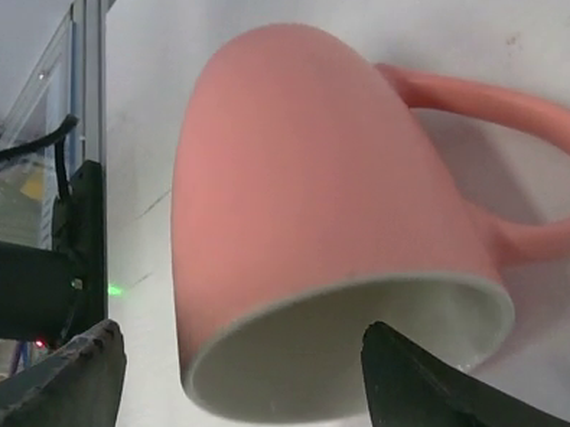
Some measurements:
Q: Looking at the image, does the salmon pink mug seen at [325, 224] sit to the right of the end effector? (yes/no)
A: yes
Q: What distance separates the salmon pink mug seen at [325, 224] from the camera in meters?
A: about 0.117 m
